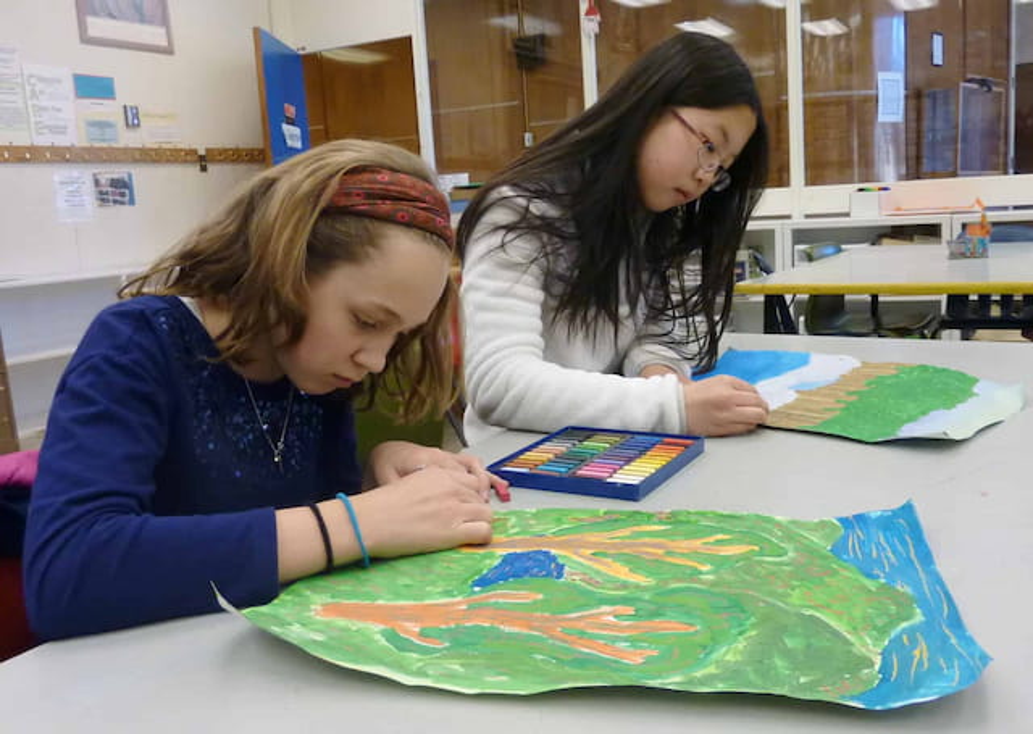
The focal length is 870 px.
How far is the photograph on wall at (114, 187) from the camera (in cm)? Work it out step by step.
Opposite edges: (93, 189), (134, 189)
Actual size ≈ 20.3 cm
Apparent size = 134 - 93 = 41 px
Depth = focal length × actual size / apparent size = 870 × 20.3 / 41 = 430.8 cm
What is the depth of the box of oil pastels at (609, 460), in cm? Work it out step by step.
Opposite edges: (489, 469), (704, 441)
Actual size ≈ 22.6 cm
Apparent size = √((704 - 489)² + (469 - 441)²) = 217 px
Depth = focal length × actual size / apparent size = 870 × 22.6 / 217 = 90.6 cm
